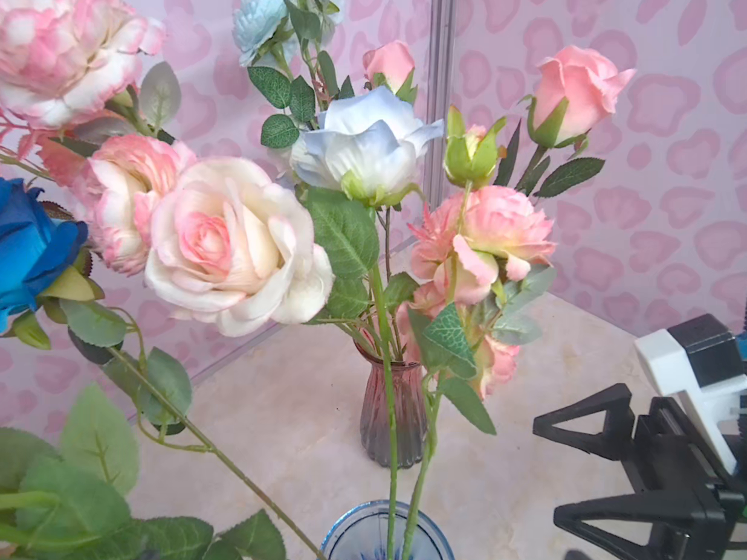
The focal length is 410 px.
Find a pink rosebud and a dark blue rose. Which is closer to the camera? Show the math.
Pink rosebud: pixel (584, 80), depth: about 26.6 cm
Dark blue rose: pixel (0, 252), depth: about 16.6 cm
Comparison: 16.6 < 26.6
Answer: dark blue rose
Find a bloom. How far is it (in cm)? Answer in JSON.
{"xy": [237, 267], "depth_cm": 17.5}
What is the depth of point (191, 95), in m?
0.533
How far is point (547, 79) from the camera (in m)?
0.280
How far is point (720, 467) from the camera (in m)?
0.254
